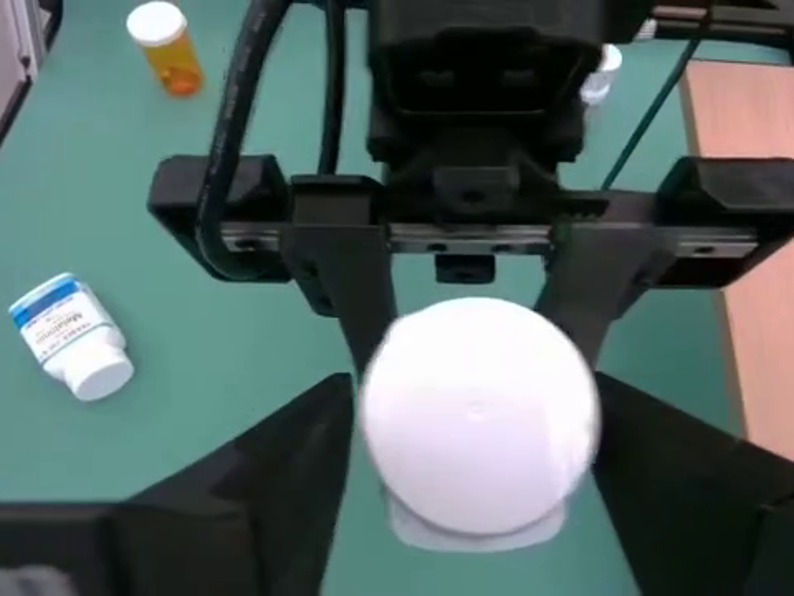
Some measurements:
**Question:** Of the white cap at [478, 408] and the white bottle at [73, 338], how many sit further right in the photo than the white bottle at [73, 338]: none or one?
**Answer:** One.

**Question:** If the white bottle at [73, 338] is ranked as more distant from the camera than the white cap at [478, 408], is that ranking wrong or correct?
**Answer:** Correct.

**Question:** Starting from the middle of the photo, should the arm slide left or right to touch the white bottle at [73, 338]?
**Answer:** Left.

